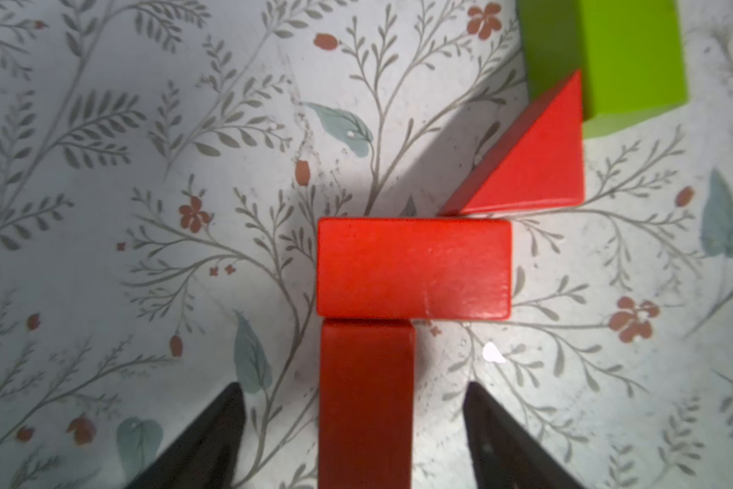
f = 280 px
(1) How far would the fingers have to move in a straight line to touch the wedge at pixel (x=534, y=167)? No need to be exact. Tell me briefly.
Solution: approx 9 centimeters
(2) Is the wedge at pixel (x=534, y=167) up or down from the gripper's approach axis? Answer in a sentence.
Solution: You'd move up.
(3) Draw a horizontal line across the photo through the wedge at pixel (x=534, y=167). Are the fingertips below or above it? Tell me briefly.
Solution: In the photo, the fingertips are below the wedge at pixel (x=534, y=167).
